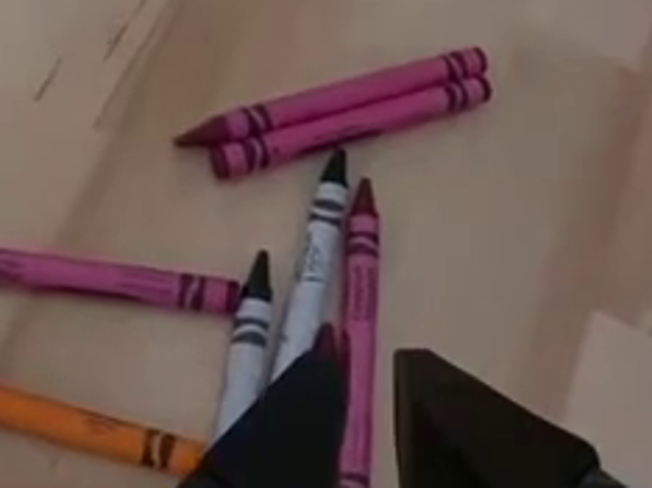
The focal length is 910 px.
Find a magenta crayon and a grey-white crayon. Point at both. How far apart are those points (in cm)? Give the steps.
Magenta crayon: at (461, 65), depth ≈ 25.6 cm
Grey-white crayon: at (324, 235), depth ≈ 23.3 cm
Difference across the image ≈ 6.2 cm
Depth difference = 25.6 - 23.3 = 2.3 cm
Total distance = √(difference across the image² + depth difference²) = √(6.2² + 2.3²) = 6.6 cm
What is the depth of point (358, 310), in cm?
22.9
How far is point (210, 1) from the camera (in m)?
0.253
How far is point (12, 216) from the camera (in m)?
0.223
